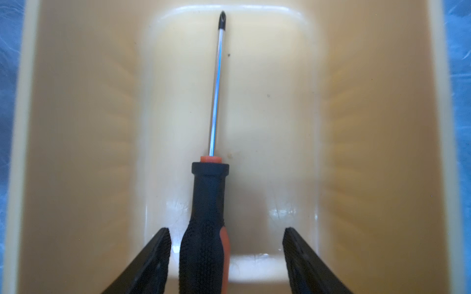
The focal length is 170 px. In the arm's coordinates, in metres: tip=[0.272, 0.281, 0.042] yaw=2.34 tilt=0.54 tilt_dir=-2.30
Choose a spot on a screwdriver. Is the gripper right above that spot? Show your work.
Screwdriver: pixel (205, 247)
Spot straight below the gripper: (229, 233)
Gap right in the picture ≈ -0.013 m
Gap up in the picture ≈ -0.004 m
Picture right, in the arm's axes = (cos(yaw), sin(yaw)) = (cos(2.34), sin(2.34)) = (-0.696, 0.718)
Picture up, in the arm's axes = (-sin(yaw), cos(yaw)) = (-0.718, -0.696)
Move = gap right × picture right + gap up × picture up = -0.013 × (-0.696, 0.718) + (-0.004) × (-0.718, -0.696) = (0.012, -0.007) m
Target = tip + move = (0.272, 0.281) + (0.012, -0.007) = (0.284, 0.274) m
Length of the move = √(0.012² + (-0.007)²) = 0.014 m
Lined up (within 0.02 m)? 0.014 < 0.02, so yes
